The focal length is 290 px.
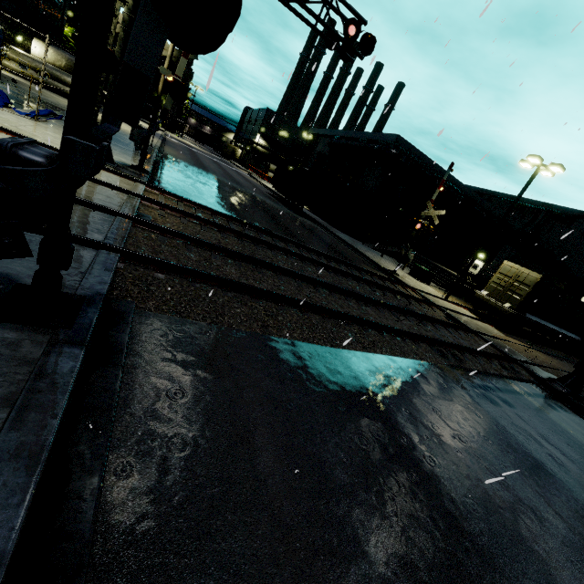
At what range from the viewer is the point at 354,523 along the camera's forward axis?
301 centimetres

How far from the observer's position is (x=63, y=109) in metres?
19.9

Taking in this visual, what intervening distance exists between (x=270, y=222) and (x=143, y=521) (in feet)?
54.5

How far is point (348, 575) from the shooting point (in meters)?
2.56

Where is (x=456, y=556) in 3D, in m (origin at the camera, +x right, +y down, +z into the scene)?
(1.81, 2.90, 3.21)

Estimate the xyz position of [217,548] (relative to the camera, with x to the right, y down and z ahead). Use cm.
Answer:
(-59, 203, 231)

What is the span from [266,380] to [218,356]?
2.68 ft

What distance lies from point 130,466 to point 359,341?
5636 millimetres

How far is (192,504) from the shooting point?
250cm

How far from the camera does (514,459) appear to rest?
5645 millimetres

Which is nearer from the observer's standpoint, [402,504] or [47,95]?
[402,504]

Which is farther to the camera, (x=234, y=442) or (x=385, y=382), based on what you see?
(x=385, y=382)

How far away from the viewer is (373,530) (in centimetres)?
304

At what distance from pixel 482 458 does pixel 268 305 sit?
4880mm

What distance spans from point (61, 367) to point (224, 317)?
2.77 m

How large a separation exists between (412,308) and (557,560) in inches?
423

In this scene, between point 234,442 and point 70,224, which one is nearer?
point 234,442

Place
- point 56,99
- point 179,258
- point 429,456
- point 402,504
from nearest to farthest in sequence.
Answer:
point 402,504, point 429,456, point 179,258, point 56,99

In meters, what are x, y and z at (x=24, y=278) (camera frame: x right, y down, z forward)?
(-3.30, -0.16, 3.60)

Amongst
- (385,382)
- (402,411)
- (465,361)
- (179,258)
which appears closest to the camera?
(402,411)

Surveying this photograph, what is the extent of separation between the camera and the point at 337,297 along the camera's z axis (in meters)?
9.51

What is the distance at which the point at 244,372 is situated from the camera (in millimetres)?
4320

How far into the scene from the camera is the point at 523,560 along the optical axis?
3568mm
